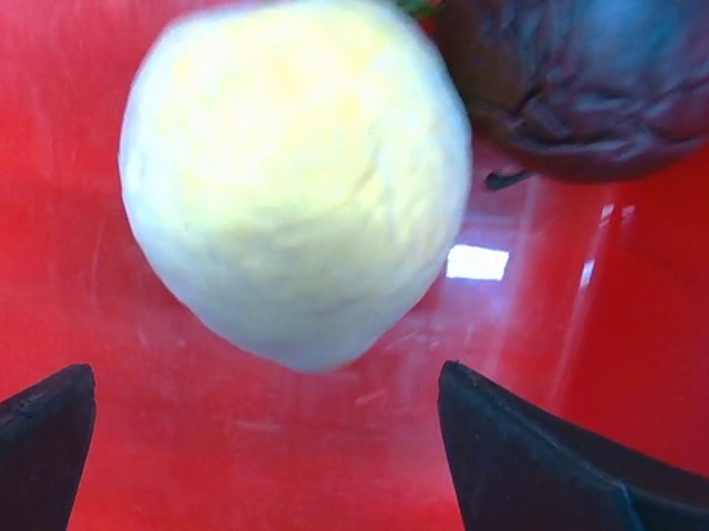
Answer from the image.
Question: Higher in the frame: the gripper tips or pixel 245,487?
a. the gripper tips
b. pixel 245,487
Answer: a

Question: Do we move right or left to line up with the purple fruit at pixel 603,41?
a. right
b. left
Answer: a

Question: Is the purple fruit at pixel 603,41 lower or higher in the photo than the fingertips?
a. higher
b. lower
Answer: a

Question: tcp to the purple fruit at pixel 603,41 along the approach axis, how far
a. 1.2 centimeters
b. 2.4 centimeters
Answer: b

